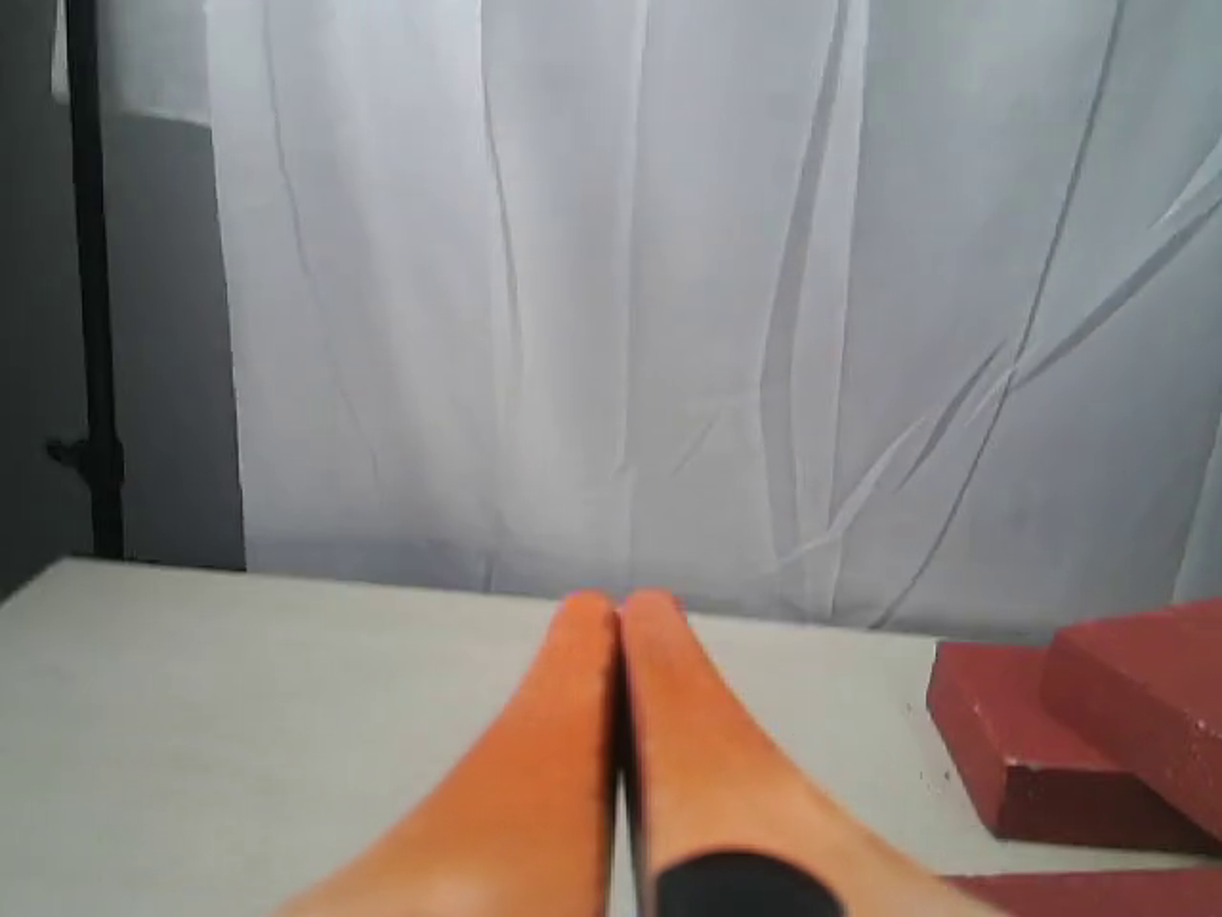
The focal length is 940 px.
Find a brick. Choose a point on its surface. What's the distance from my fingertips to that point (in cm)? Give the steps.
Where the fingertips would meet: at (621, 666), depth ≈ 12.0 cm
Brick: at (1037, 784), depth ≈ 48.5 cm
Ahead = object depth − fingertip depth = 48.5 − 12.0 = 36.5 cm
Right of the fingertips ≈ 21.7 cm
Down from the fingertips ≈ 15.6 cm
Total distance = √(ahead² + right² + down²) = √(36.5² + 21.7² + 15.6²) = 45.2 cm
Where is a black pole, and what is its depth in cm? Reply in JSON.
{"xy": [96, 457], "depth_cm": 72.6}
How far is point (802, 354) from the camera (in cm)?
66.0
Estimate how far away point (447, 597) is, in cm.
69.3
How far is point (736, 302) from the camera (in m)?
0.652
